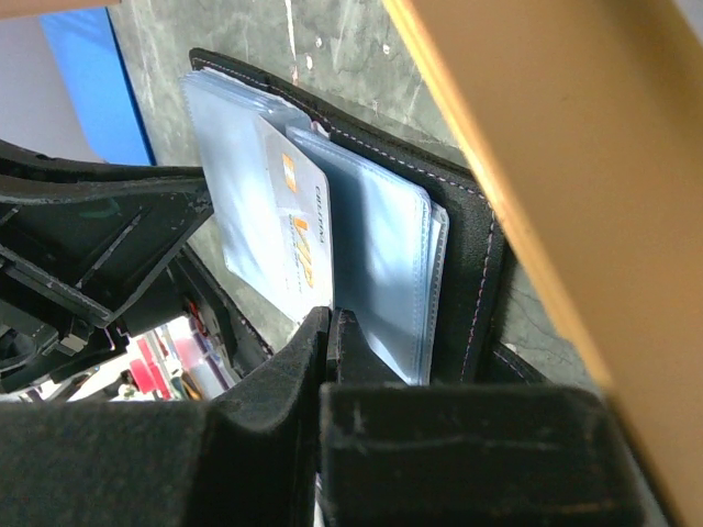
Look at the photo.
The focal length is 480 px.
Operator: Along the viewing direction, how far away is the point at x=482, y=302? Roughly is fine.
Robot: Close to 4 inches.
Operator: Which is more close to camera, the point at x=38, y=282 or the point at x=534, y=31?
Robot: The point at x=534, y=31, I think.
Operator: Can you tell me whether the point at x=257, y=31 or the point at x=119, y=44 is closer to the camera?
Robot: The point at x=257, y=31 is closest.
